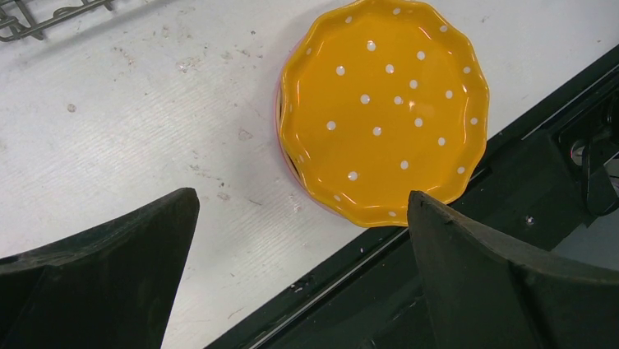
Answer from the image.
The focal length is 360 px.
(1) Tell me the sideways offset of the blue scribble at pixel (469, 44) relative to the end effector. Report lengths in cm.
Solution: Not in frame
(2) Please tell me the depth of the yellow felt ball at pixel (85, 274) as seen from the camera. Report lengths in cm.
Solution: Not visible
